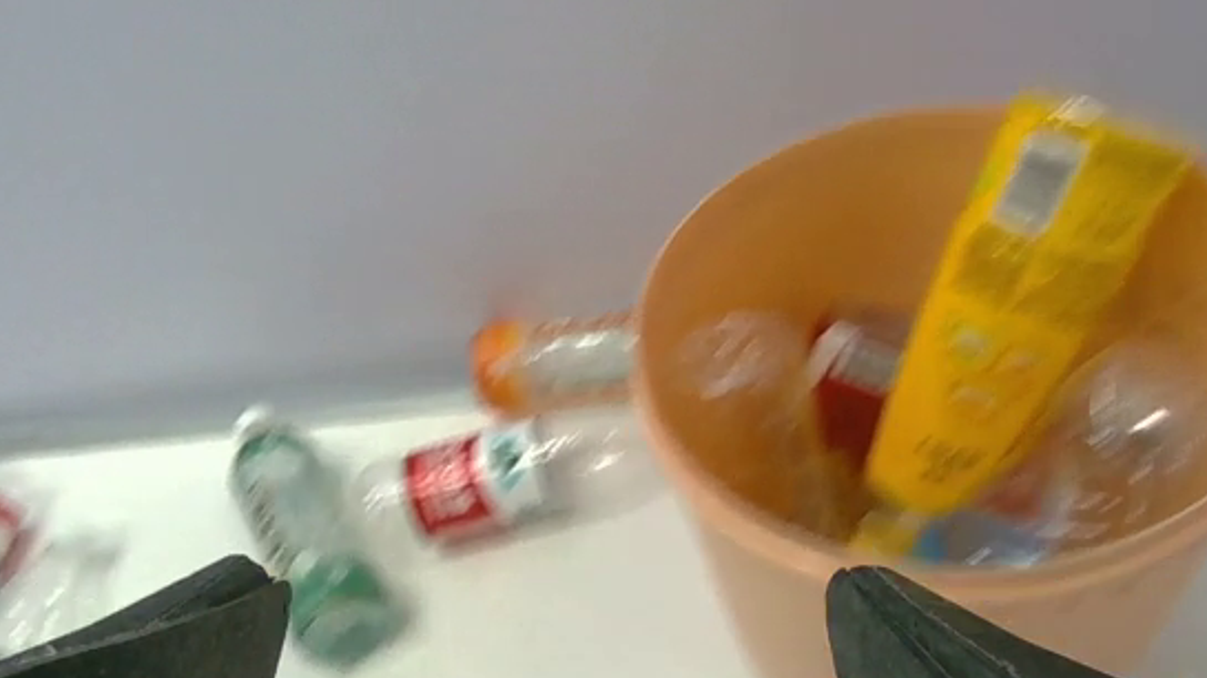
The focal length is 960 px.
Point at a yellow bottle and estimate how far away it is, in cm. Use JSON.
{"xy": [1081, 176], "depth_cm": 33.6}
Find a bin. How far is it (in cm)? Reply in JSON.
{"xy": [820, 231], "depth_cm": 45.2}
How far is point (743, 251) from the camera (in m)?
0.438
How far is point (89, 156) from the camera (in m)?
0.617
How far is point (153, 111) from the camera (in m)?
0.585
